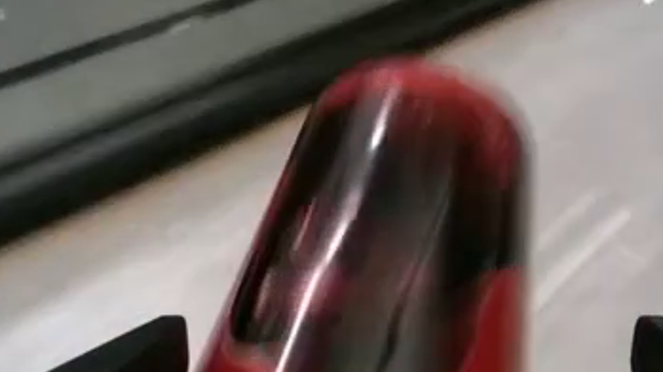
Which one is closer up, pixel [255, 344] or pixel [586, 103]?
=> Pixel [255, 344]
Which is closer to the camera if you compare pixel [424, 344] and pixel [23, 289]?
=> Pixel [424, 344]
How far from the camera would you say pixel [181, 285] is (cm)?
=> About 17.8 cm
What's the depth to pixel [38, 137] (cm)?
=> About 19.7 cm
What's the depth of pixel [156, 116] in this frame (cm)?
=> About 21.1 cm
